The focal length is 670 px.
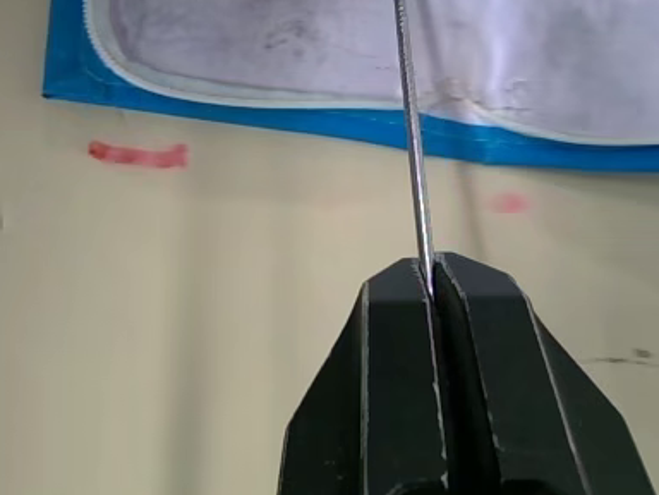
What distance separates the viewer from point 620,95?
0.159 meters

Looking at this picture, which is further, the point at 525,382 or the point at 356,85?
the point at 356,85

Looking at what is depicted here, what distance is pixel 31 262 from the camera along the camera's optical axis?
130mm

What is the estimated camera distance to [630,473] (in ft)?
0.192

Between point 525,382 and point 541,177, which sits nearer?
point 525,382

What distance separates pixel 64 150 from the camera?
0.135 metres

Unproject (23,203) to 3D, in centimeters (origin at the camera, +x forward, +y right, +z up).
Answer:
(13.1, -5.9, 0.8)

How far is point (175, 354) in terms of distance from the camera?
0.436ft

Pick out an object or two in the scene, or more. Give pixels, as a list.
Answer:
- thin steel probe (405, 85)

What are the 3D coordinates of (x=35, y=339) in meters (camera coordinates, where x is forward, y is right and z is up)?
(0.128, -0.055, -0.017)

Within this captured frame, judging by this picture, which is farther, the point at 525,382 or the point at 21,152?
the point at 21,152

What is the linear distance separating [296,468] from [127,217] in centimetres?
8.6

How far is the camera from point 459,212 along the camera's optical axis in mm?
150

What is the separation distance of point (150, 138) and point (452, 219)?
0.220 ft

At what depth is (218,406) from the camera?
0.435ft

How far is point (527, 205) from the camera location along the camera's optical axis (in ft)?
0.508

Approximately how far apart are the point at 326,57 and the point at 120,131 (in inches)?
1.82

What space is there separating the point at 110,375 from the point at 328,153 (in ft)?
0.209
